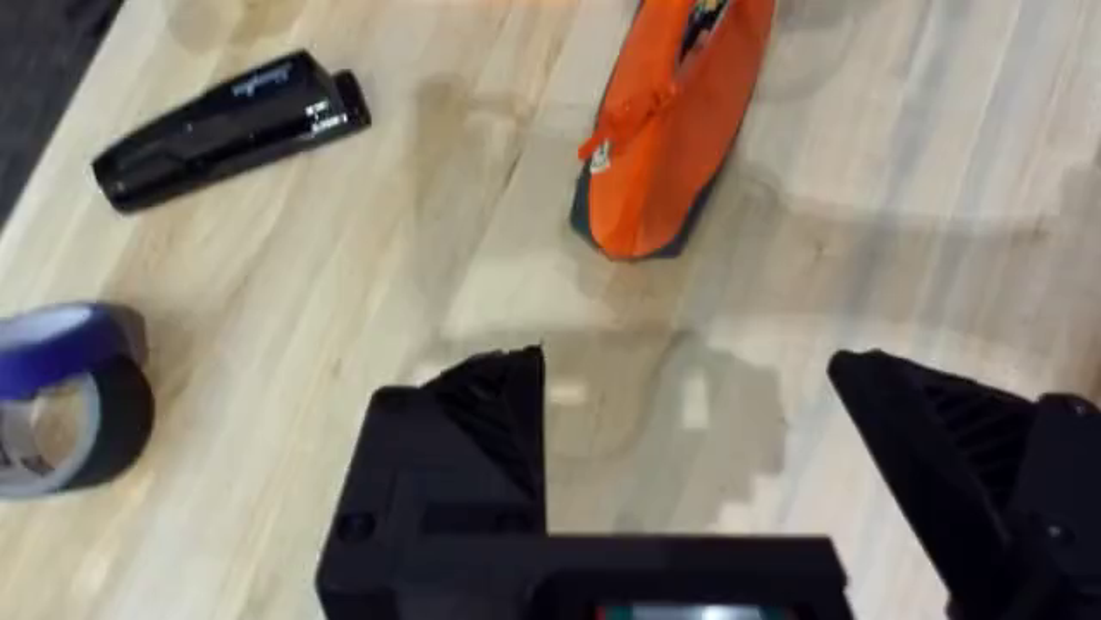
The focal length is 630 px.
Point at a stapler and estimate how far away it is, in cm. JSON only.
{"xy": [233, 124], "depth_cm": 39.0}
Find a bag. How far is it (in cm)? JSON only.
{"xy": [671, 111], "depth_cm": 32.3}
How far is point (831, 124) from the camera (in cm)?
42.1
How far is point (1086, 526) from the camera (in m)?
0.108
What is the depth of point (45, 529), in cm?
40.6
